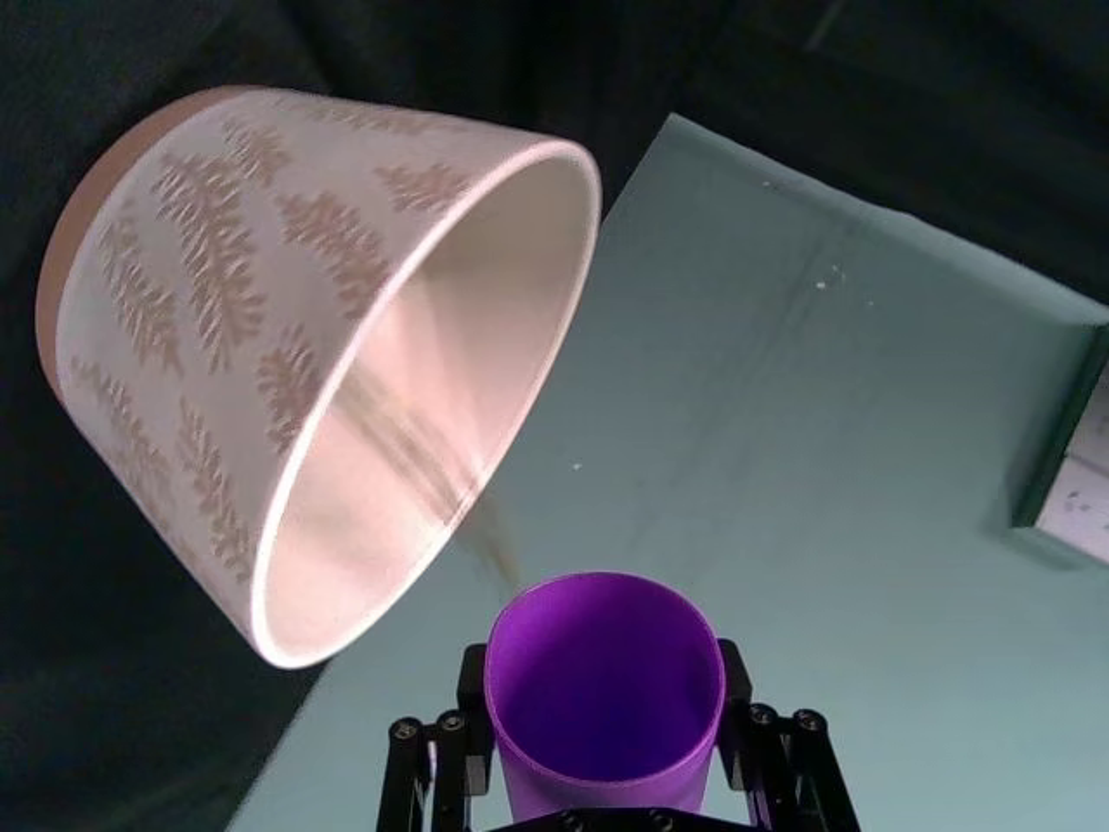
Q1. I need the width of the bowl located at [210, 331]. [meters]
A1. 0.137

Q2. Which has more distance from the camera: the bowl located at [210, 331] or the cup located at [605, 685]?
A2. cup

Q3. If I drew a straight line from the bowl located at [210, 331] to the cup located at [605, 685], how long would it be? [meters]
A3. 0.120

